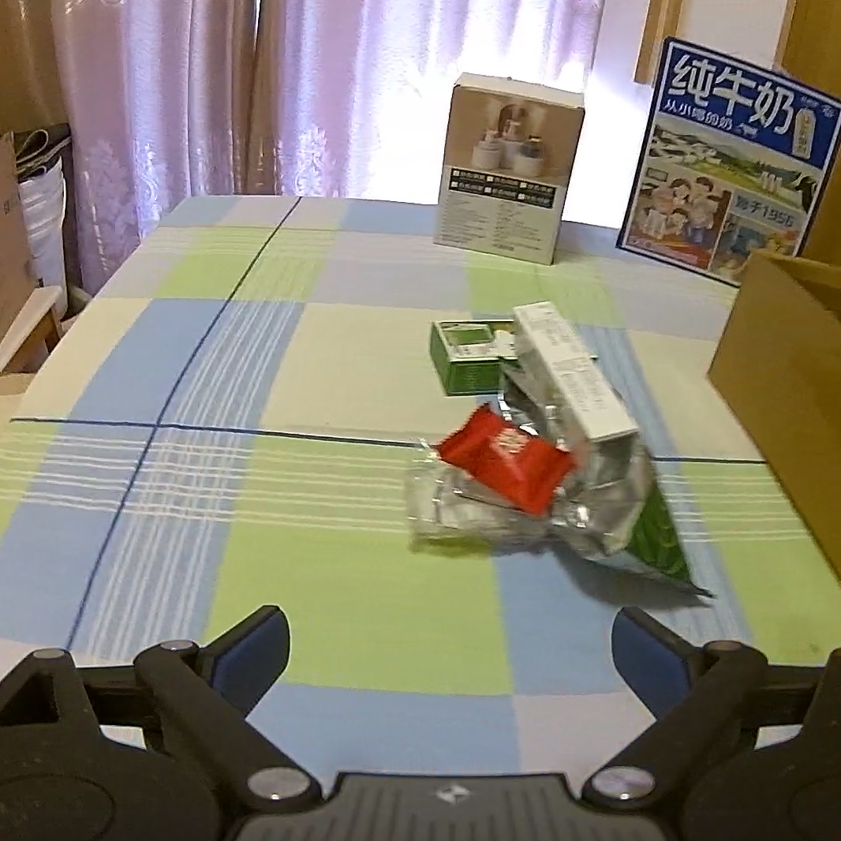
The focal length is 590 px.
> If a spotlight crossed the photo starting at the right edge, would it light the long white carton seen at (574, 373) before or after lighting the centre?
Before.
> At the same range, which of the red snack packet seen at (507, 460) or the blue milk carton case seen at (740, 160) would return fewer points to a depth camera?
The red snack packet.
> Which half of the photo should I crop off to keep the part of the silver foil bag seen at (602, 491), right or left?
Left.
> In a horizontally flipped, selfie-style version of this photo, is the long white carton seen at (574, 373) on the left or right?
Left.
> Could a hand that only just wraps around the red snack packet seen at (507, 460) manage to wrap around the blue milk carton case seen at (740, 160)?
No.
